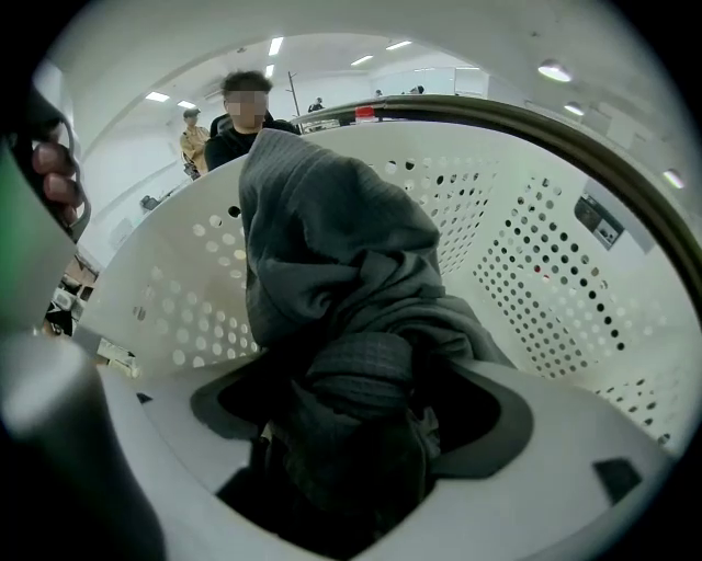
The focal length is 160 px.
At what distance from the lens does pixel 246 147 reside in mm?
522

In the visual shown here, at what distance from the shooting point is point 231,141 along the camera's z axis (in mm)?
487
